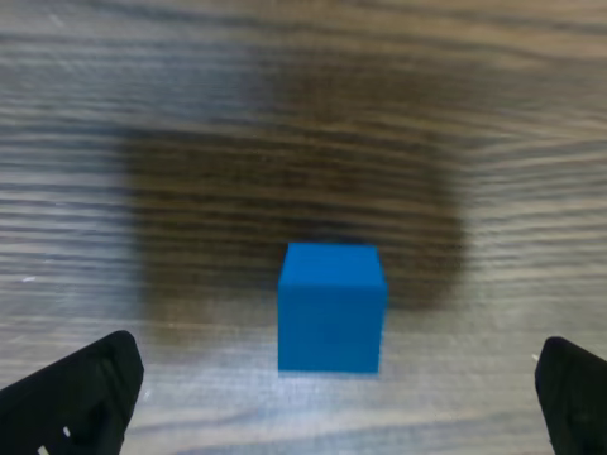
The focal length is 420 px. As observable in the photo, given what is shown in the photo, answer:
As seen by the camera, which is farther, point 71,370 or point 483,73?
point 483,73

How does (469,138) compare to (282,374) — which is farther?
(282,374)

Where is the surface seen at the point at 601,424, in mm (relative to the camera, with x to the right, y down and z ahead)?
(55, 36, 71)

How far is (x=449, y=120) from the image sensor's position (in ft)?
0.358

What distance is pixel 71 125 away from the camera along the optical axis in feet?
0.379

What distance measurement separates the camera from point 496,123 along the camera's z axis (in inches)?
4.31

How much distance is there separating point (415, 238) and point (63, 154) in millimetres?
100

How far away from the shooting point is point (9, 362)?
0.139m

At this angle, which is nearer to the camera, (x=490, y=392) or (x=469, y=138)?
(x=469, y=138)

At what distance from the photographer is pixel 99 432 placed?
90 millimetres

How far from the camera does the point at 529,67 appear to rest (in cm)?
10.6

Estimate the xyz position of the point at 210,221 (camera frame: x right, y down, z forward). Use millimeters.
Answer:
(-26, -2, 121)

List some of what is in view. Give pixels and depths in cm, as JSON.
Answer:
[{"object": "blue cube", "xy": [331, 307], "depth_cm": 9.8}]

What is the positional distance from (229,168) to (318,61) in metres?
0.037

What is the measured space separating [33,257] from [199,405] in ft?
0.225

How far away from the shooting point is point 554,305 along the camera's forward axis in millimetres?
123

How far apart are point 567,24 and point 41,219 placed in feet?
0.503

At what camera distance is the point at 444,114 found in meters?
0.109
